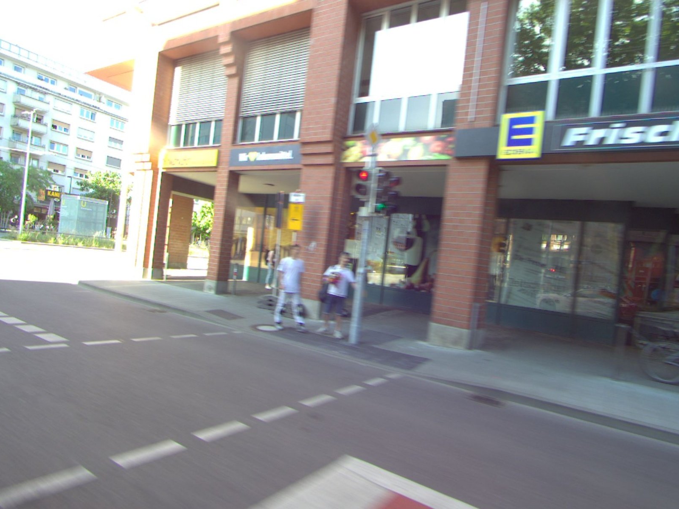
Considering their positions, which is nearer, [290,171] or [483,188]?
[483,188]

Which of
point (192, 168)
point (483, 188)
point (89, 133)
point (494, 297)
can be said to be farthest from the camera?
point (89, 133)

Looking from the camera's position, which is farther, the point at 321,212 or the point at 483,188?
the point at 321,212

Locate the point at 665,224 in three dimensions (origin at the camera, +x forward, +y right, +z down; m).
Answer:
(10.77, 8.36, -0.73)

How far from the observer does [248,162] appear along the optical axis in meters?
12.2

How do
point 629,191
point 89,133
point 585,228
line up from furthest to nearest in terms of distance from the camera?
point 89,133 > point 585,228 > point 629,191

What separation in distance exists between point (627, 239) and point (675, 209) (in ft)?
5.22

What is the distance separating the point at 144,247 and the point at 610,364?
541 inches

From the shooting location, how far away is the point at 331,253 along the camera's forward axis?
10.4m

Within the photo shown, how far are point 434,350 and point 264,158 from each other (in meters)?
7.02

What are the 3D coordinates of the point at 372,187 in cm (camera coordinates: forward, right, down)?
(829, 65, -126)

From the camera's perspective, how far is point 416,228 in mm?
13431

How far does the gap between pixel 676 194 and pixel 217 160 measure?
11733 millimetres

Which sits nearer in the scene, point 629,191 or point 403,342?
point 403,342

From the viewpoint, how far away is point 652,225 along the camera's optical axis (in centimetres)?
1093

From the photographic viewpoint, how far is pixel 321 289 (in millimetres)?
8672

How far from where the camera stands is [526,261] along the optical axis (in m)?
11.7

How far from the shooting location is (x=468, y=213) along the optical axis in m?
8.40

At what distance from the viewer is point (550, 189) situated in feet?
33.2

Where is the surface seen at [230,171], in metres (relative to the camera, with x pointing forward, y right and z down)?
(12.68, -3.30, -2.38)

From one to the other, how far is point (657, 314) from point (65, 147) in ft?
230

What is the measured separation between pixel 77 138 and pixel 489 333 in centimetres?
6613

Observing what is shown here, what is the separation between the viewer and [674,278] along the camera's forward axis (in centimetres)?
1135
